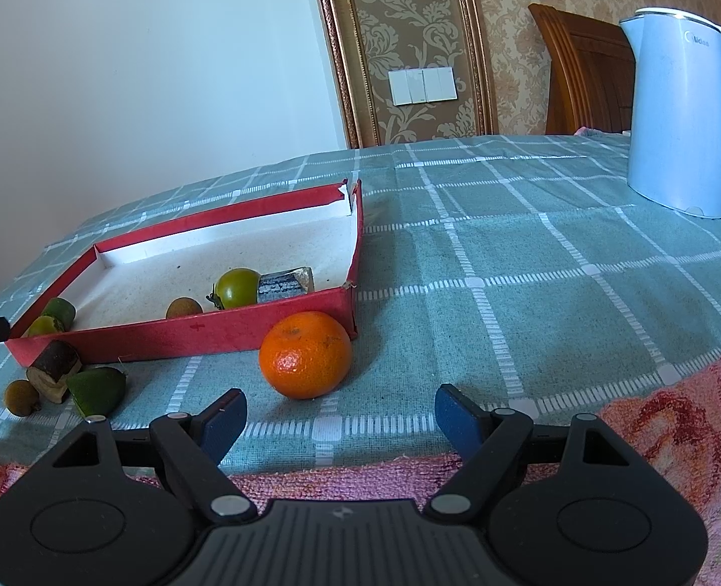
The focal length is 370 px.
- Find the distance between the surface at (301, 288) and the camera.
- 208 mm
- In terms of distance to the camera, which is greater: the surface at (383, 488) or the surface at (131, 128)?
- the surface at (131, 128)
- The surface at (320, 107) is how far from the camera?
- 876 mm
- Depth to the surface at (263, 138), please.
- 875 mm
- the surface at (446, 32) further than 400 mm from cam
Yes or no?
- yes
